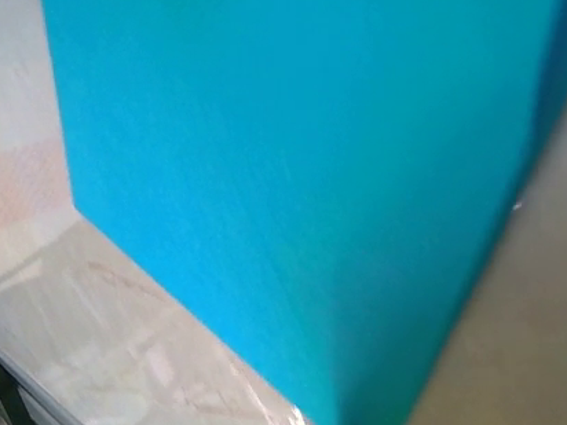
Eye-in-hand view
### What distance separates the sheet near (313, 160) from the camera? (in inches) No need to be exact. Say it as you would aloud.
three inches

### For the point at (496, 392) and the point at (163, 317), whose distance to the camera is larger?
the point at (163, 317)

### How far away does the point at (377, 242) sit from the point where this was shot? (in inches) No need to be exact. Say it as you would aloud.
three inches

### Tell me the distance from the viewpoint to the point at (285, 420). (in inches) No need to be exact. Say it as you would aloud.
four inches

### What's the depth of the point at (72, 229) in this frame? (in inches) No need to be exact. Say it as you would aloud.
six inches

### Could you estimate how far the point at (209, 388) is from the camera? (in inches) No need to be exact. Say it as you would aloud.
five inches

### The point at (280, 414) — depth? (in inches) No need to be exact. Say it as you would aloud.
four inches

